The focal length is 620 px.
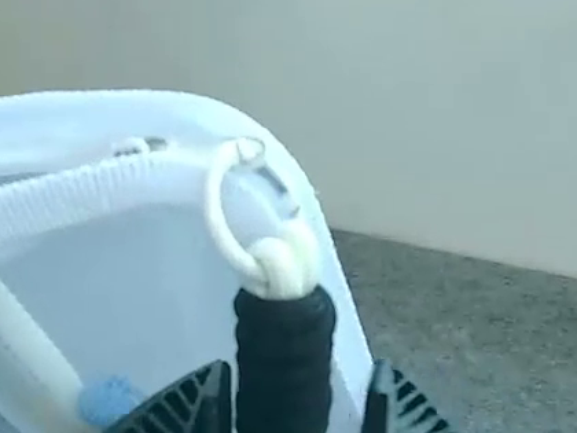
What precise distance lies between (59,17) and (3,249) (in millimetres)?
517

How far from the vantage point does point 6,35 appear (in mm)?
620

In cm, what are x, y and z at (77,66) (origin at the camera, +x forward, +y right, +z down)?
(59.3, -19.8, -14.0)

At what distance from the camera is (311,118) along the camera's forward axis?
0.49 metres

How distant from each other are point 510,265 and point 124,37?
14.60 inches

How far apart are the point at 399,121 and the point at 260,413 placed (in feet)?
1.20

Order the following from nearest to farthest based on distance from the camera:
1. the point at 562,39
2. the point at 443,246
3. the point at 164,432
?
the point at 164,432 < the point at 562,39 < the point at 443,246

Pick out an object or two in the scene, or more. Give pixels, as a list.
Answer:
- pale ring (235, 206)

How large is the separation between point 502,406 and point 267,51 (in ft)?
1.00

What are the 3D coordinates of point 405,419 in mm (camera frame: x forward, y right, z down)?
(105, 20, 35)

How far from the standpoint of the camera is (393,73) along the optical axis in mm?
444

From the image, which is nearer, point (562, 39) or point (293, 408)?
point (293, 408)

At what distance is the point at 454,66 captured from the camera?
0.42 m

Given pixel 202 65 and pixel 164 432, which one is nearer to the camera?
pixel 164 432

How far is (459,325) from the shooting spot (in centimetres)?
39.9

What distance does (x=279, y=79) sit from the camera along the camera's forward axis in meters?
0.49

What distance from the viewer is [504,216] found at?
17.62 inches

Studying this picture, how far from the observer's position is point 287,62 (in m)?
0.48
